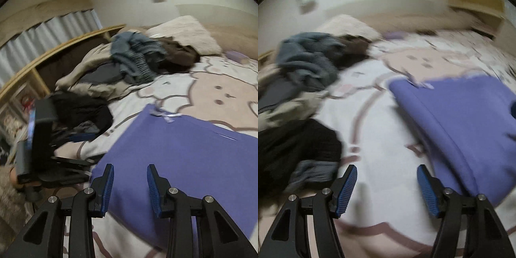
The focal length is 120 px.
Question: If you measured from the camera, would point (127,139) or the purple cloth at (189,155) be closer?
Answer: the purple cloth at (189,155)

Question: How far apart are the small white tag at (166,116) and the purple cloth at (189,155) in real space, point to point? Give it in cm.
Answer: 9.5 cm

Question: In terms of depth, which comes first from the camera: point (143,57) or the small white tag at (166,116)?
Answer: the small white tag at (166,116)

